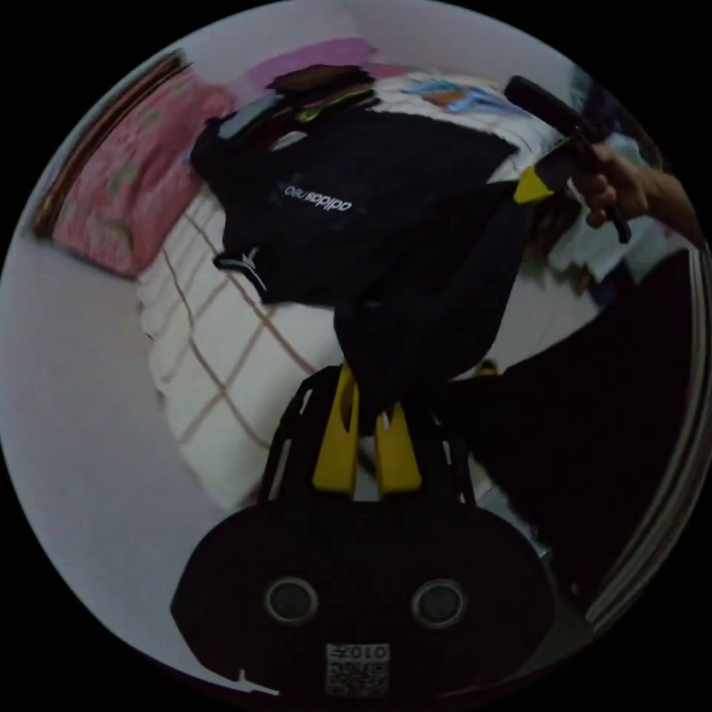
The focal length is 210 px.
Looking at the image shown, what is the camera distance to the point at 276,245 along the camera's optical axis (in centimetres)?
46.1

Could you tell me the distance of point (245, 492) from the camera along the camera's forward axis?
1.440 ft

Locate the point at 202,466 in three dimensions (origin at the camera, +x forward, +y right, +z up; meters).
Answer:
(0.467, -0.463, -0.309)

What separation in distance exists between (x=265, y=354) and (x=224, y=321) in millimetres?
177

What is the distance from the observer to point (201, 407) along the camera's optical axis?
48.2 centimetres

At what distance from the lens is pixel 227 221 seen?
21.41 inches

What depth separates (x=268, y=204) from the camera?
1.612 ft

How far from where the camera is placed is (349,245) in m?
0.40

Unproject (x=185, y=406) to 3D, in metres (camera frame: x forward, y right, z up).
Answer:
(0.497, -0.527, -0.137)

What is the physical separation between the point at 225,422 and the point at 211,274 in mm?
457

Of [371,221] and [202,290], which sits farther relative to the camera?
[202,290]

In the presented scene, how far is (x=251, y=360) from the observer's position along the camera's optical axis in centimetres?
46.4

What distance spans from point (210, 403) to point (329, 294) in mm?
428

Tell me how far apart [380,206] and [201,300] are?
582 millimetres

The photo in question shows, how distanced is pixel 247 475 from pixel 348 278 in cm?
53.3

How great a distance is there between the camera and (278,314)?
1.515ft

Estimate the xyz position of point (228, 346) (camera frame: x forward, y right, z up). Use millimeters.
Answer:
(480, -336, 39)

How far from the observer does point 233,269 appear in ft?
1.66

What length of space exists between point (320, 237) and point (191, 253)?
619 mm
